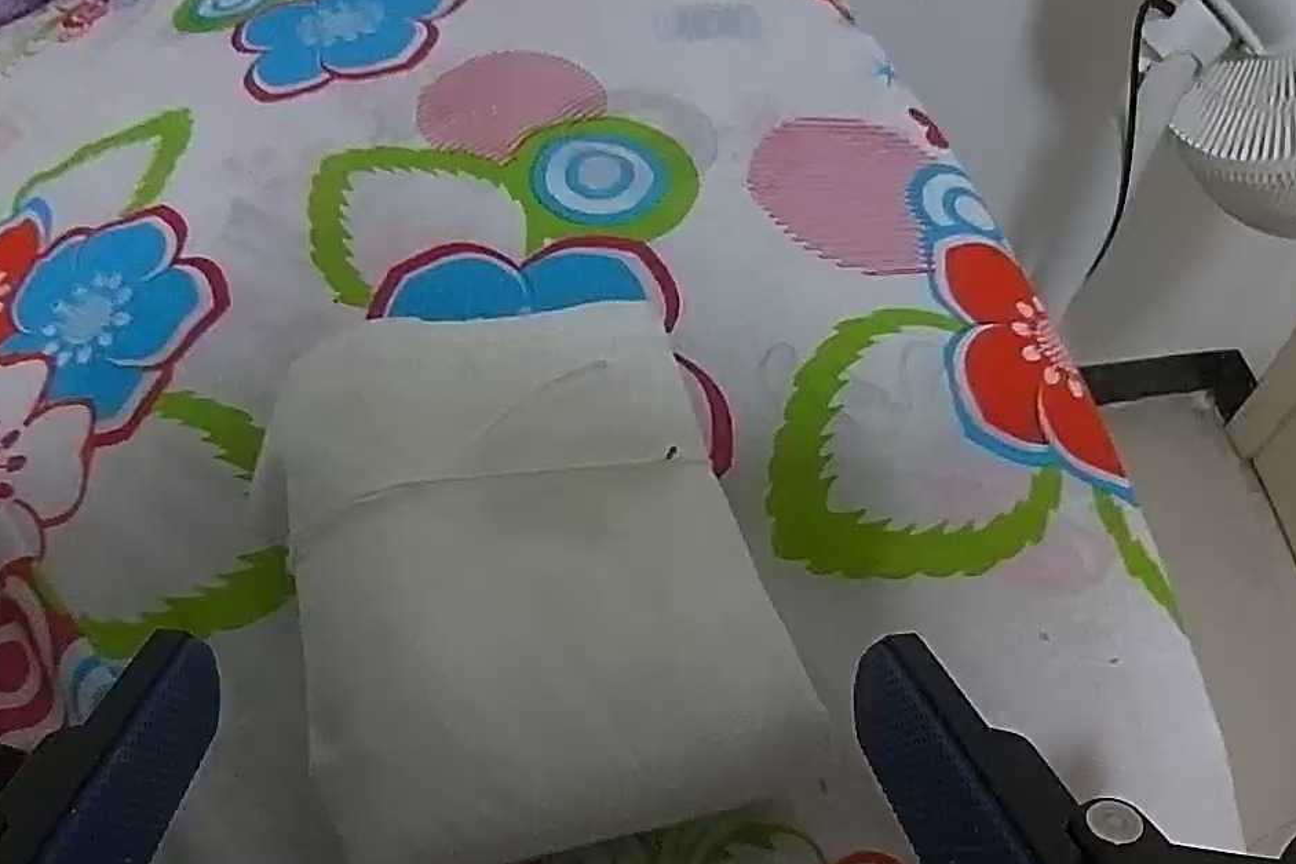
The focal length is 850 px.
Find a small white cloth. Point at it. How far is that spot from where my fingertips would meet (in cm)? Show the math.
Where the fingertips would meet: pixel (541, 643), depth ≈ 12.9 cm
Small white cloth: pixel (544, 637), depth ≈ 11.7 cm
Forward = object depth - fingertip depth = 11.7 - 12.9 = -1.2 cm
Right of the fingertips ≈ 0.0 cm
Down from the fingertips ≈ -0.4 cm
Distance = √(forward² + right² + down²) = √((-1.2)² + 0.0² + (-0.4)²) = 1.3 cm
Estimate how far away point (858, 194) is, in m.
0.20
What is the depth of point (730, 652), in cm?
11.8
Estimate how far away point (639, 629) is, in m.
0.12
